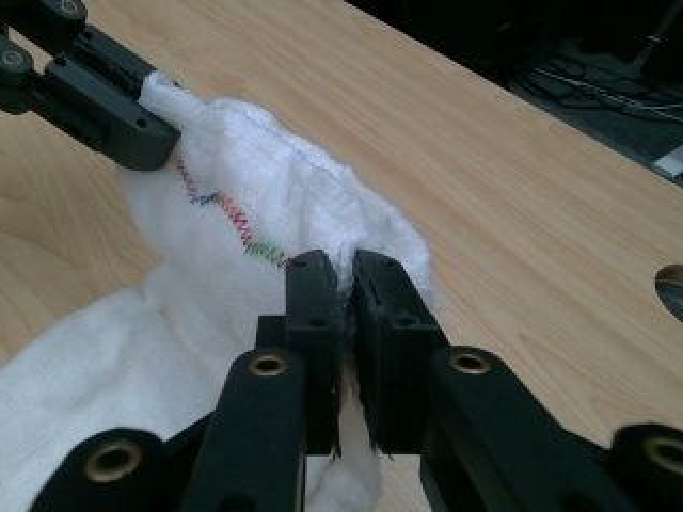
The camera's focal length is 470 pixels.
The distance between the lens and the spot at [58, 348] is 18.6 centimetres.
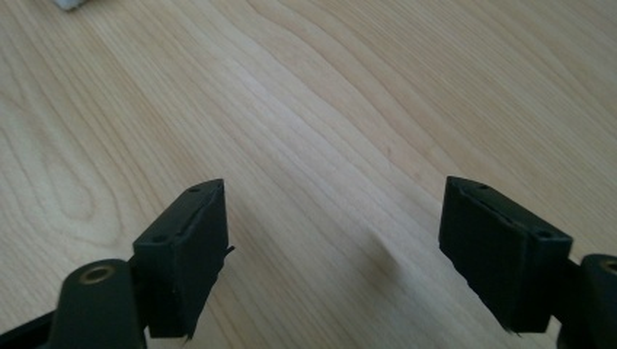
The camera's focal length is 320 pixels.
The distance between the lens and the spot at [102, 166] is 11.5 centimetres.
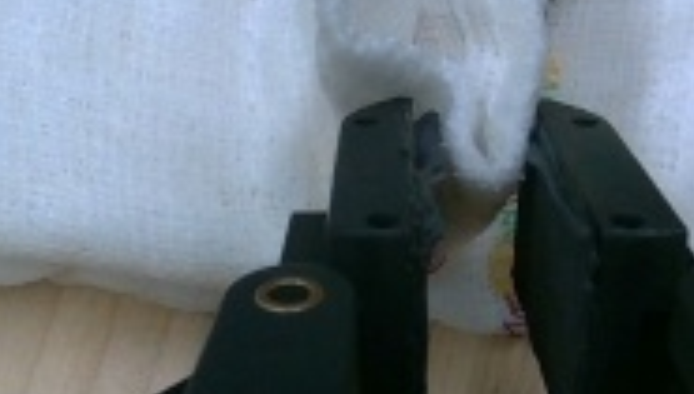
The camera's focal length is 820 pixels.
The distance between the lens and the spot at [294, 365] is 6.6 centimetres.
